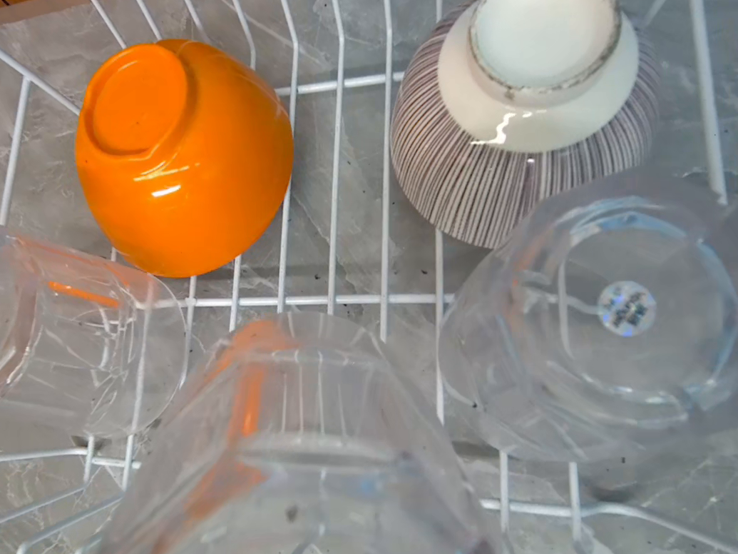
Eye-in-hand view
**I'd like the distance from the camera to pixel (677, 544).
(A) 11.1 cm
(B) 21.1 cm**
(B) 21.1 cm

